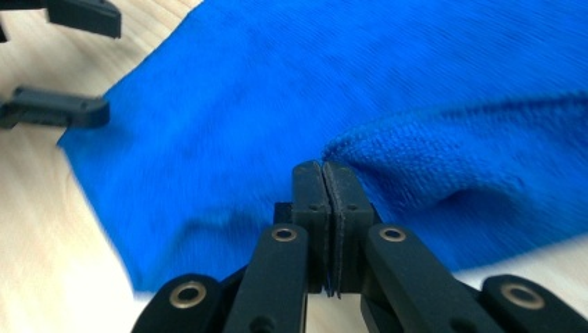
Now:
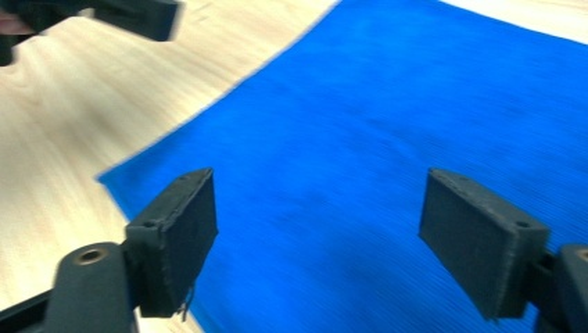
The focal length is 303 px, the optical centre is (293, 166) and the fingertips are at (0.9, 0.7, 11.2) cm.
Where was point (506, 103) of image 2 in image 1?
[503, 26]
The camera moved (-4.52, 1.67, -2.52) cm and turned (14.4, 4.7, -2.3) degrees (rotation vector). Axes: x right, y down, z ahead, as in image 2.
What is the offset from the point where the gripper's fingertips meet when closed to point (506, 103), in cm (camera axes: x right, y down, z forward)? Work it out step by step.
In image 1: (503, 26)
Lens distortion: small
Without the rotation = (503, 26) rotated by (-14.4, -4.7, 2.3) degrees = (458, 122)
Shift in x = 458 - 506 = -48 px
Pixels from centre = 458 - 293 = 165 px
Depth = (focal length * move right - pixels from centre * move ahead) / shift = (303 * (-4.52) - 165 * (-2.52)) / (-48) = (-1369.56 - (-415.8)) / (-48) = -953.76 / (-48) = 19.9 cm
Right of the camera ≈ 14.2 cm
Down from the camera ≈ -4.2 cm
Offset = (right, down, depth) - fingertips = (14.2, -4.2, 19.9) - (0.9, 0.7, 11.2) = (13.3, -4.9, 8.7) cm
Would the fingertips close on that exact spot? no
